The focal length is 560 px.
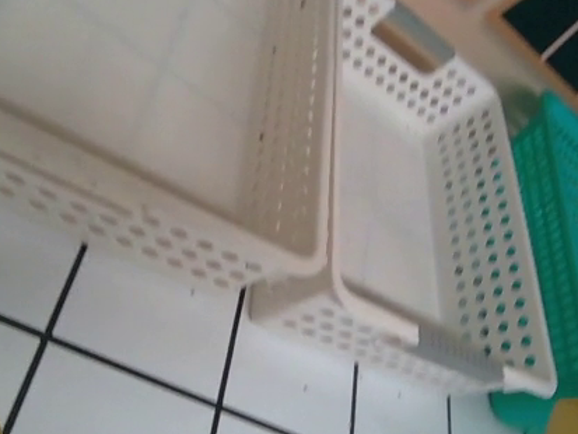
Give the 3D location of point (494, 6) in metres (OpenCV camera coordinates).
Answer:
(0.194, -0.199, 0.532)

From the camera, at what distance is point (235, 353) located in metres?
0.319

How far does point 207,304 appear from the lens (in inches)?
12.61

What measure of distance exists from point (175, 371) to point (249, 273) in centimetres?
6.6

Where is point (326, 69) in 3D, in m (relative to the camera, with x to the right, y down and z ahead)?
(0.024, -0.094, 0.356)

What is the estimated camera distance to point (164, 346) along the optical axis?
11.46 inches

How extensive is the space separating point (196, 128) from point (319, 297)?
0.502 feet

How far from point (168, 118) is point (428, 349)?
21.1cm

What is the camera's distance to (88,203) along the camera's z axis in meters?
0.245

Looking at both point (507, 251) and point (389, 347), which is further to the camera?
point (507, 251)

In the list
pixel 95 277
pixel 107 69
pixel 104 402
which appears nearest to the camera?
pixel 104 402

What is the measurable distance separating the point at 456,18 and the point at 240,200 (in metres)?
0.324

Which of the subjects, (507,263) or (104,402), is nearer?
(104,402)

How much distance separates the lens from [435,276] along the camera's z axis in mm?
483

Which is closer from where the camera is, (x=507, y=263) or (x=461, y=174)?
(x=507, y=263)

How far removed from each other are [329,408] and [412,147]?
288mm

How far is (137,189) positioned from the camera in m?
0.224

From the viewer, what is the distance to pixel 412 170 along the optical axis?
0.528 m

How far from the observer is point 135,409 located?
26.7 centimetres

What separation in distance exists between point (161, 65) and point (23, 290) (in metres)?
0.184

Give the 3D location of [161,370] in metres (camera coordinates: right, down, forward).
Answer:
(-0.066, 0.080, 0.285)

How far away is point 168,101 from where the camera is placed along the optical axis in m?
0.361

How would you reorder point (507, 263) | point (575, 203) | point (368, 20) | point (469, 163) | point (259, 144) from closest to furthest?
point (259, 144)
point (507, 263)
point (368, 20)
point (469, 163)
point (575, 203)
